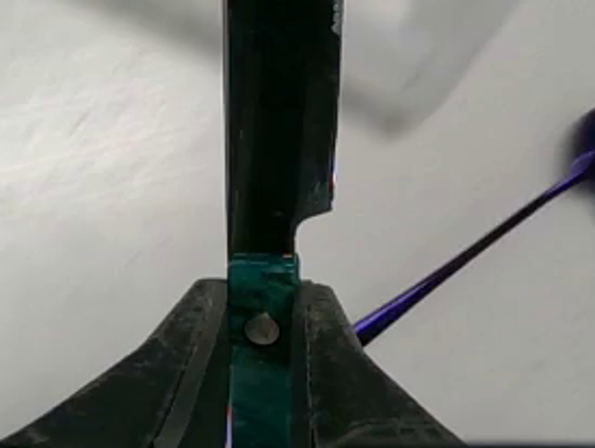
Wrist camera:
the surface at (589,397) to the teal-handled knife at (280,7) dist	31.0 cm
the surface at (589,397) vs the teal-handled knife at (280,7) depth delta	26.2 cm
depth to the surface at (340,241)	33.9 cm
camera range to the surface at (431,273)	35.1 cm
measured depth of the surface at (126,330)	30.9 cm
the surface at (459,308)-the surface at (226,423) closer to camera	the surface at (226,423)
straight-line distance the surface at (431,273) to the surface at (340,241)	4.2 cm
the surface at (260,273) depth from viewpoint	12.3 cm
